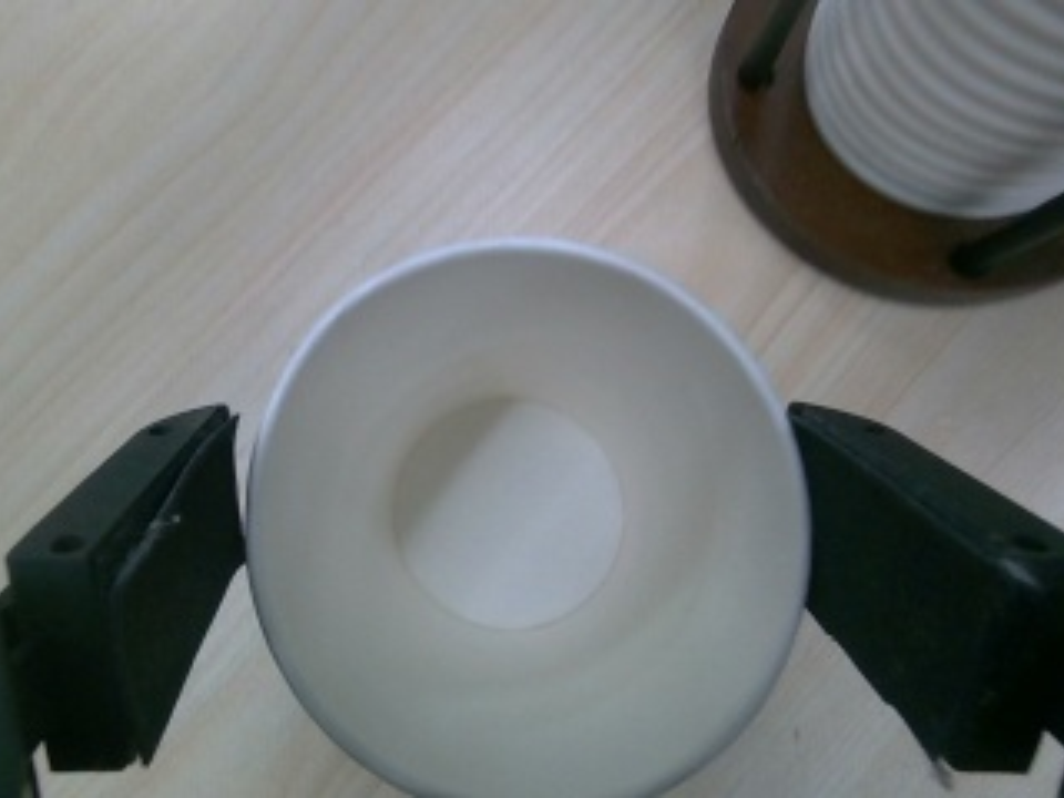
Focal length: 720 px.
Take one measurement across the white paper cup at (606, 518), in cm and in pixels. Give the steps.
Actual size ≈ 6.6 cm
Edge pixels: (251, 518), (806, 518)
Size in the image = 806 − 251 = 555 px
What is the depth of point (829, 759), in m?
0.157
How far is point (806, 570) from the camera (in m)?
0.084
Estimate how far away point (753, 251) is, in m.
0.175
